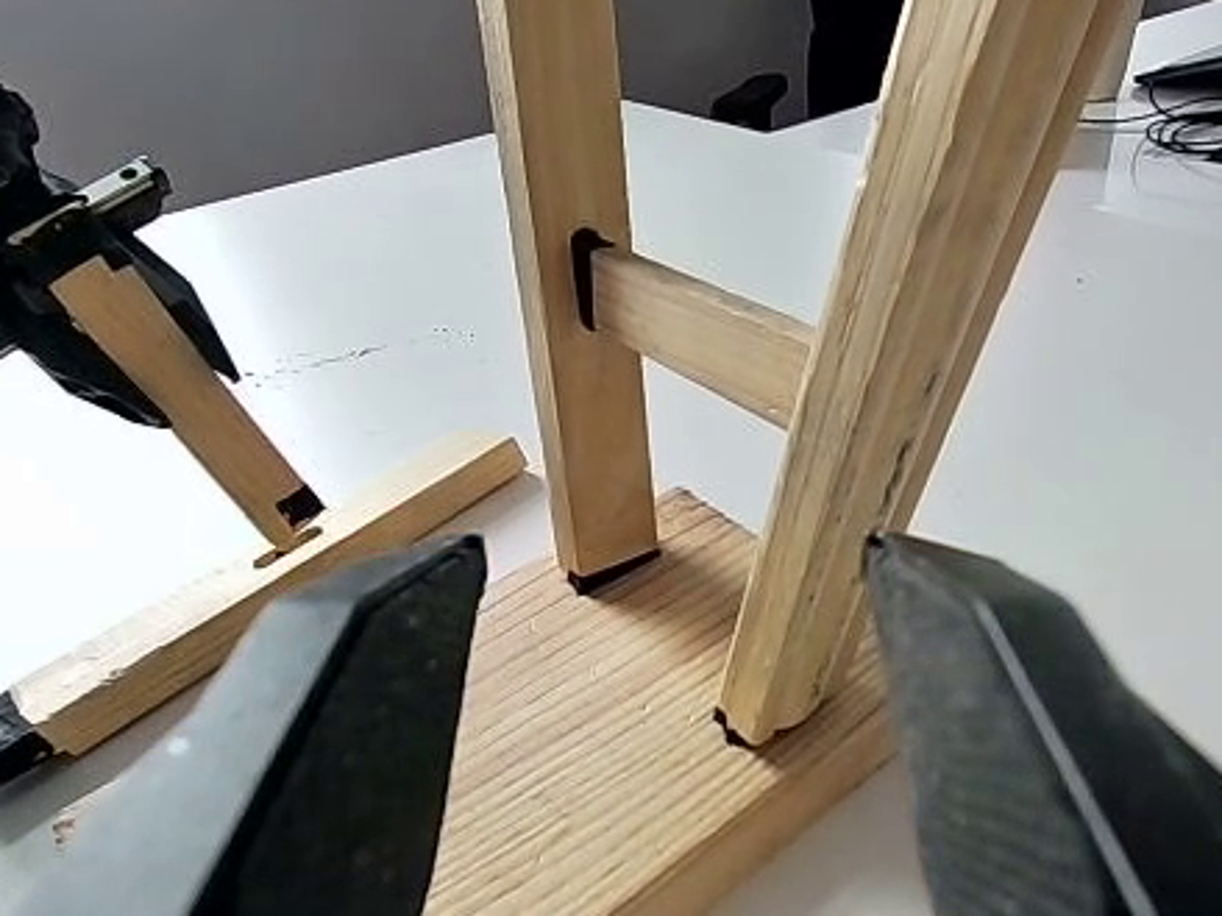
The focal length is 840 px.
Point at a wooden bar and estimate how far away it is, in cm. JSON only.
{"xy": [741, 349], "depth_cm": 20.7}
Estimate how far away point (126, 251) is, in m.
0.293
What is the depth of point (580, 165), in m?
0.245
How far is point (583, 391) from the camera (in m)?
0.269
